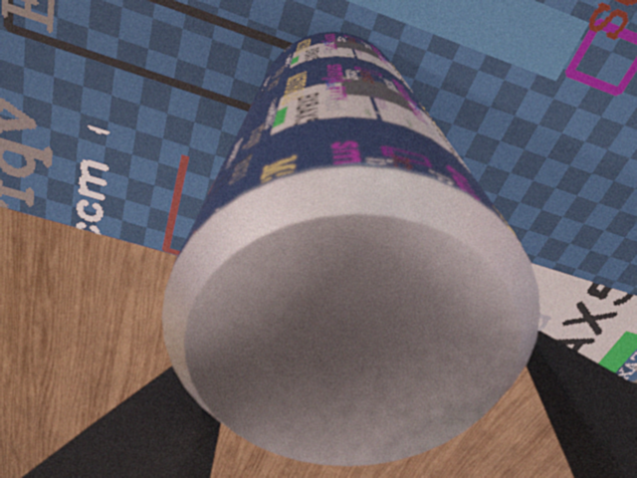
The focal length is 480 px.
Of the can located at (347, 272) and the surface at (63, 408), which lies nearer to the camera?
the can located at (347, 272)
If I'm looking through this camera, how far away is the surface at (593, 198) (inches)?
7.9 inches
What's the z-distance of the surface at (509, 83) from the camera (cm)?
17.6 centimetres
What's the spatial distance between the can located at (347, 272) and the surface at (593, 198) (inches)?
7.2 inches
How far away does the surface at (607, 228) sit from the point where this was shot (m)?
0.207 metres
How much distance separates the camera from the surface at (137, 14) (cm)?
16.5 centimetres
